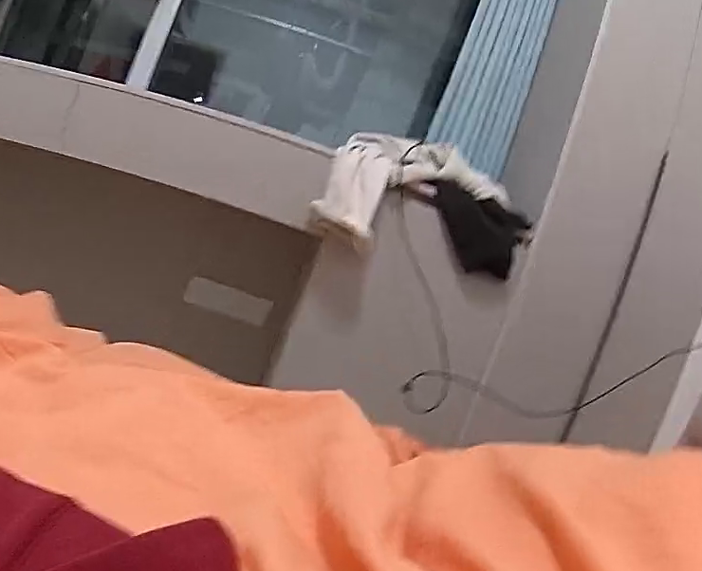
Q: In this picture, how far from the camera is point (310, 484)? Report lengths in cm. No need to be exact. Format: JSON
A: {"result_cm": 33}
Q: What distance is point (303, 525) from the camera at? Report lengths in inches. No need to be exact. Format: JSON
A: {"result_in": 11}
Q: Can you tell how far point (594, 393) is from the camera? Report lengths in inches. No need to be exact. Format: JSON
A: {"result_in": 67}
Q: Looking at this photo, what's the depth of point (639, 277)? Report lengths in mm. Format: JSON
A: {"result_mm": 1718}
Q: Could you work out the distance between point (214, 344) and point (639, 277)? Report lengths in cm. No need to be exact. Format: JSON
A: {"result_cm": 125}
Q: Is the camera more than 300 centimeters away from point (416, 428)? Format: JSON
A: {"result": false}
